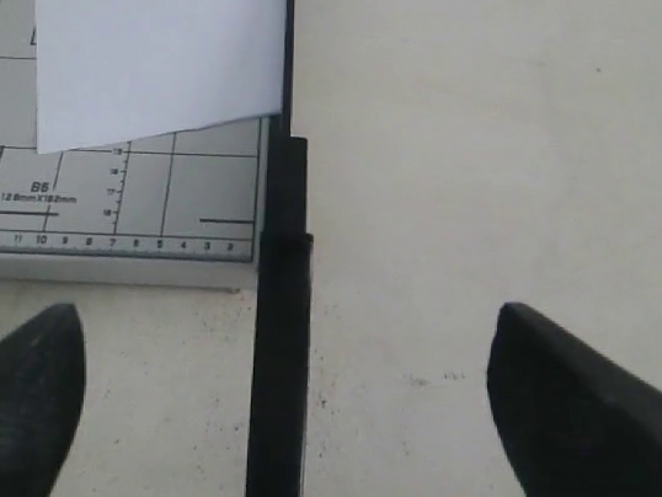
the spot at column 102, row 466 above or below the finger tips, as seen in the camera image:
Below.
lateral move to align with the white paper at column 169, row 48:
Left 0.059 m.
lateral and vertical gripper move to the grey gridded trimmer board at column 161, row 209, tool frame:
Left 0.055 m, then down 0.031 m.
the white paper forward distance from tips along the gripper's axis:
0.208 m.
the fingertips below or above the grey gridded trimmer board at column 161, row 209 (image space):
Below.
